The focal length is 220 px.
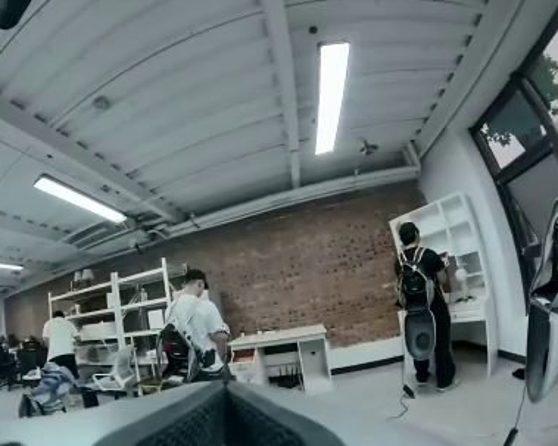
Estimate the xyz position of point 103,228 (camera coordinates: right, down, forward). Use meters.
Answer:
(-2.649, -0.029, 2.792)

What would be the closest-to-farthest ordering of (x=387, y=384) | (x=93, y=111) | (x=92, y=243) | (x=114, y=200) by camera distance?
(x=93, y=111)
(x=387, y=384)
(x=114, y=200)
(x=92, y=243)

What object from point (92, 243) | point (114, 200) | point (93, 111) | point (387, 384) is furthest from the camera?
point (92, 243)

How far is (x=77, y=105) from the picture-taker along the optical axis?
1.31m

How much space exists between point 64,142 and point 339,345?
4.01 meters

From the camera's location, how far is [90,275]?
2.93 meters

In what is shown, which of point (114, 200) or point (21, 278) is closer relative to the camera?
point (114, 200)

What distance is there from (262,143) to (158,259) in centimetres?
255.4

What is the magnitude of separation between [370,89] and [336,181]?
1.30 metres

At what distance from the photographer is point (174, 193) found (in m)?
3.01

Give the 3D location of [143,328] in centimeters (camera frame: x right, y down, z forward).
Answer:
(-230.0, 176.8, 305.2)

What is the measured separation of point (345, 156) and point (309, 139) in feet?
2.55

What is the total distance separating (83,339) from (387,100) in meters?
5.44

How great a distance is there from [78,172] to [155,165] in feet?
2.92

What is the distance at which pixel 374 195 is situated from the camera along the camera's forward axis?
11.594 ft

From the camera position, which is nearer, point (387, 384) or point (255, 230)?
point (387, 384)

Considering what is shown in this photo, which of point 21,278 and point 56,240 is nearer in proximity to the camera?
point 56,240

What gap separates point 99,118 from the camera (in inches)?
60.25

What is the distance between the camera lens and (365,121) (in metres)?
2.66

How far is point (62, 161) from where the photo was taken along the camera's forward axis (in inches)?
65.31

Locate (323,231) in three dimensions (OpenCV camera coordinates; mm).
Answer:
(658, 121, 3398)

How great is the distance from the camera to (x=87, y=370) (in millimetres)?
2249

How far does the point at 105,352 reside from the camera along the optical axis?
237.2 cm
